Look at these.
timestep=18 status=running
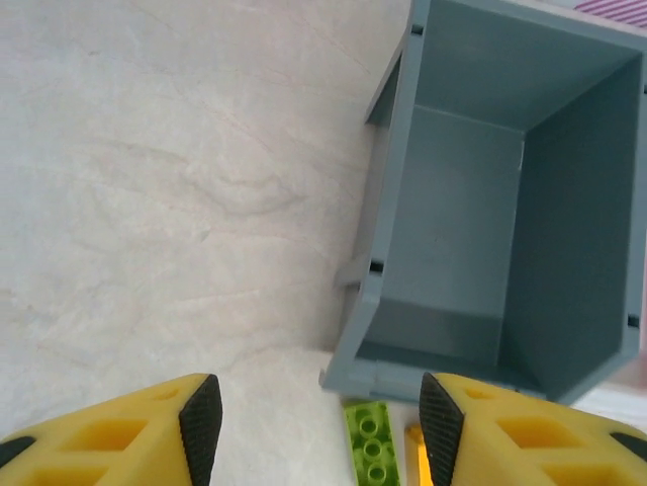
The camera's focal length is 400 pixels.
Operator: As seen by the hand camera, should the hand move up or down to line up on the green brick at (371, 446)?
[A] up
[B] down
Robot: [B] down
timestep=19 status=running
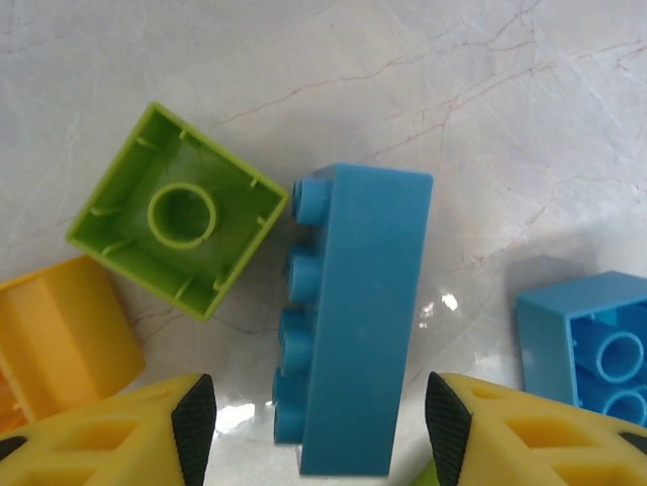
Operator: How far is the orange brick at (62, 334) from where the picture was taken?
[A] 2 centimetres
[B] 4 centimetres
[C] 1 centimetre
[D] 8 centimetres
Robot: [D] 8 centimetres
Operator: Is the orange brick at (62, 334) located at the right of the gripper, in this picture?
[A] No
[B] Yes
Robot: [A] No
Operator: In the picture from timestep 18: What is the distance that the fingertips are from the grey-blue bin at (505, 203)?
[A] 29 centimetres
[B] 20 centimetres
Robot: [A] 29 centimetres
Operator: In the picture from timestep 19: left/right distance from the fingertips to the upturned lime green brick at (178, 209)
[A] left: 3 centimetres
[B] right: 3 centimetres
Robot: [A] left: 3 centimetres
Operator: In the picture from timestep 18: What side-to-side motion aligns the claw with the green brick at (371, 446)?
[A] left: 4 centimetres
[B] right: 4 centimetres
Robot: [B] right: 4 centimetres
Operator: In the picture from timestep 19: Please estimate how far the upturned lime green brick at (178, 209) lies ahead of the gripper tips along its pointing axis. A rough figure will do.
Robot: 2 centimetres
